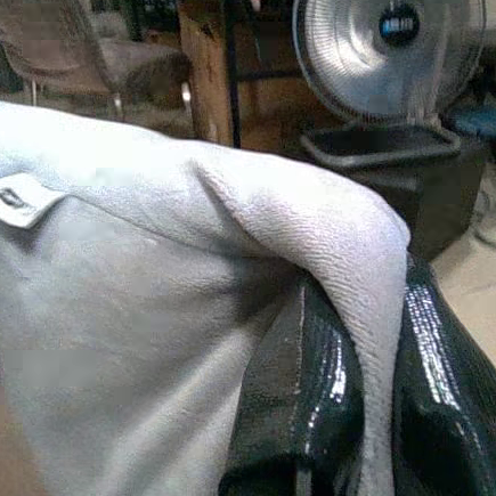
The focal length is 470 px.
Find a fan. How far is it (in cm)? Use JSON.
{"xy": [389, 25], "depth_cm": 98.2}
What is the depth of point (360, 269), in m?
0.073
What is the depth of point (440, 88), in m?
1.083
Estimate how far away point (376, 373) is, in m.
0.065
